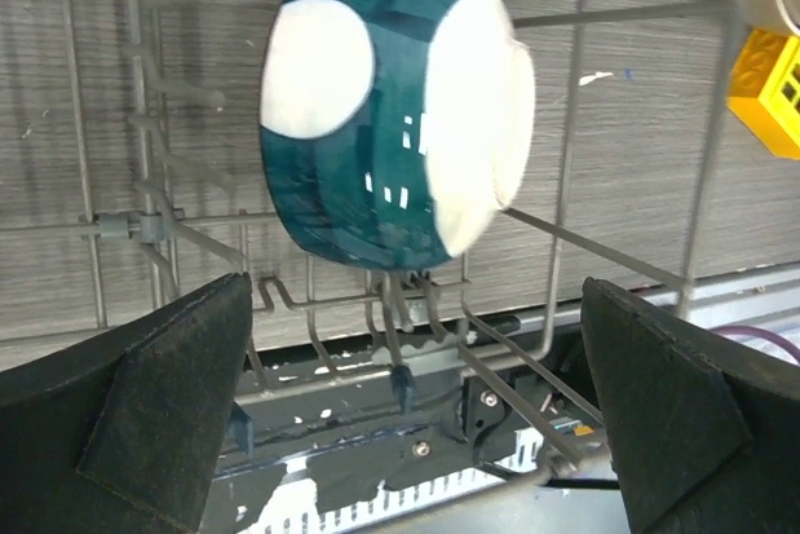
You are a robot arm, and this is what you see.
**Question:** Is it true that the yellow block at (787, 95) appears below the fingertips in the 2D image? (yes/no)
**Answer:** No.

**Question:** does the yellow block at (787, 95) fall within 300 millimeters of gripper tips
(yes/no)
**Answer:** No.

